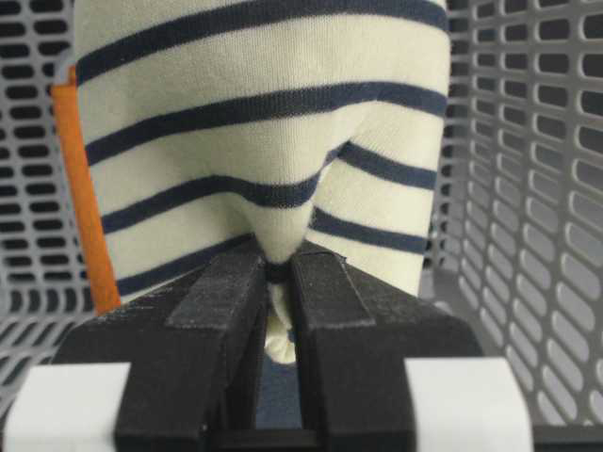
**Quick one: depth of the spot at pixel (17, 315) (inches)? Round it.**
Roughly 14 inches.

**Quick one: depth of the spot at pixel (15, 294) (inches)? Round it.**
Roughly 15 inches.

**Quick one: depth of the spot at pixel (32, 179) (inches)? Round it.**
Roughly 13 inches.

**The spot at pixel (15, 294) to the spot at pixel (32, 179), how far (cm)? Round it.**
They're about 8 centimetres apart.

